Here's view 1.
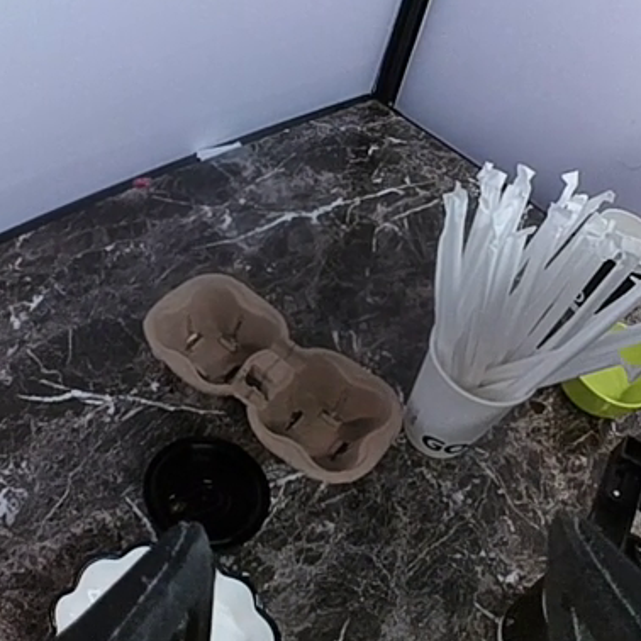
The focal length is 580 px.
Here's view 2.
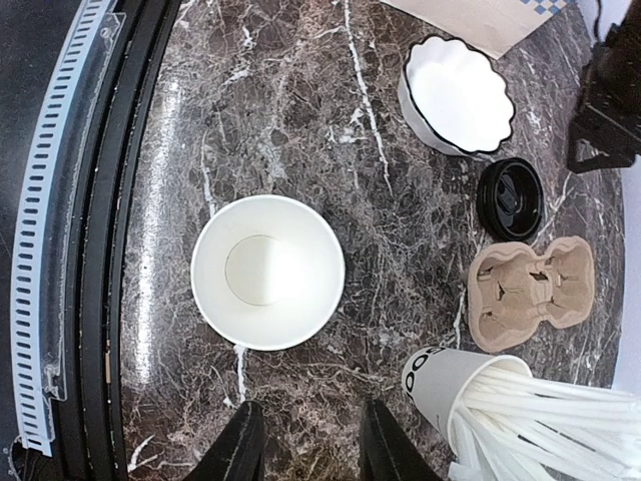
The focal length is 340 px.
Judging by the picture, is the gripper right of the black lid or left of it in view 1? right
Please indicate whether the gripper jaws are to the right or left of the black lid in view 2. left
